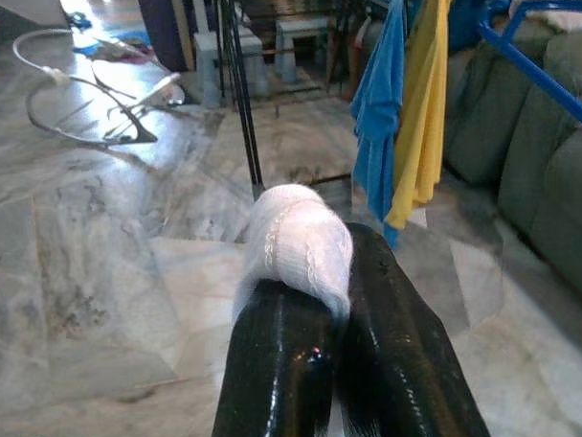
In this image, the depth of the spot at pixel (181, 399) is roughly 0.86 m.
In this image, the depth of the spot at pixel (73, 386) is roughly 0.89 m.
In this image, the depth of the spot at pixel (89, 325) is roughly 1.00 m.
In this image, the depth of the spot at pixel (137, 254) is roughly 1.18 m.
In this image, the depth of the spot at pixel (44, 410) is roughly 0.86 m.
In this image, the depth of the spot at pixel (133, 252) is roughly 1.19 m.
